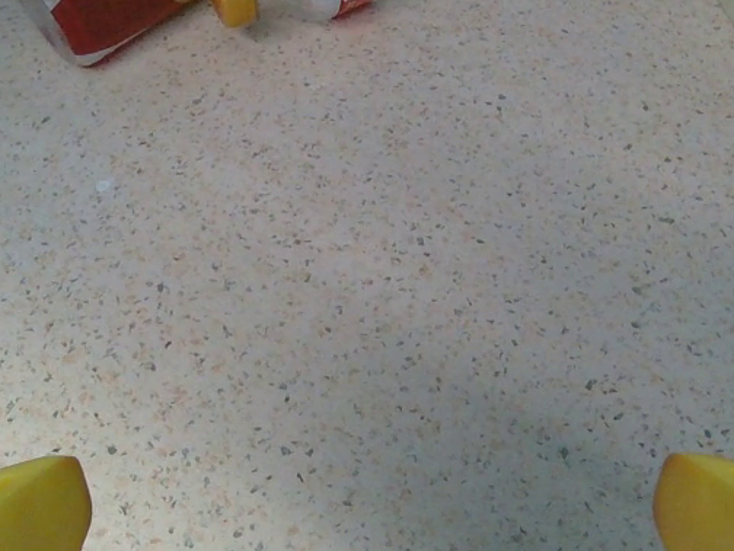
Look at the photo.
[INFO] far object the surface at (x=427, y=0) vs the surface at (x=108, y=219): surface at (x=427, y=0)
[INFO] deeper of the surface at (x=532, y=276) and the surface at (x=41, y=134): surface at (x=41, y=134)
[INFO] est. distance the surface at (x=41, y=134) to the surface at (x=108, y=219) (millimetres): 76
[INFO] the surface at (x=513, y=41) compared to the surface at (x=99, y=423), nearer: surface at (x=99, y=423)
